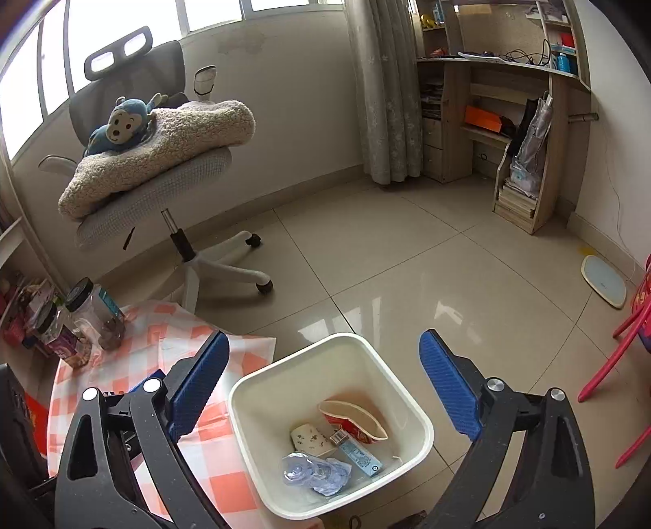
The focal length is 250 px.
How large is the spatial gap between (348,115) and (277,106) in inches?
15.95

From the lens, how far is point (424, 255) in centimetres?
85.6

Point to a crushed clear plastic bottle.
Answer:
(315, 472)

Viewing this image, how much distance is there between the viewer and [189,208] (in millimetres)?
1160

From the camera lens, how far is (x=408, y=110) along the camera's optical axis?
1.029 m

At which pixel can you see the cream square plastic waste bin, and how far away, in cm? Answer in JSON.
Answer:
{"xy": [411, 411], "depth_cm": 26.2}

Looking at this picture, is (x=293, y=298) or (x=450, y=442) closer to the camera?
(x=450, y=442)

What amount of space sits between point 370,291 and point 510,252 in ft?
1.917

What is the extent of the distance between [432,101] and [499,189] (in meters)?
0.566

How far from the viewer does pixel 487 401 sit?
0.208 feet

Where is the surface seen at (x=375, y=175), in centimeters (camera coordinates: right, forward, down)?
(26.2, 124.1, -47.3)

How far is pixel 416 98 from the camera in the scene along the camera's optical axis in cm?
100.3

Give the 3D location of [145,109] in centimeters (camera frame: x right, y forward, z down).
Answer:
(-43.6, 39.7, -37.8)

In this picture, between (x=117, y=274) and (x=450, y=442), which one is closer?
(x=450, y=442)

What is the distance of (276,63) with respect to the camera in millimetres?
919

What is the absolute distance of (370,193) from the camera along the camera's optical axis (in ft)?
4.188

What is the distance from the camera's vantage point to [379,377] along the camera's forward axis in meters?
0.332

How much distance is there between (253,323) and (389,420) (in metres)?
0.512

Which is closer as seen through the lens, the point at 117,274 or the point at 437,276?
the point at 437,276
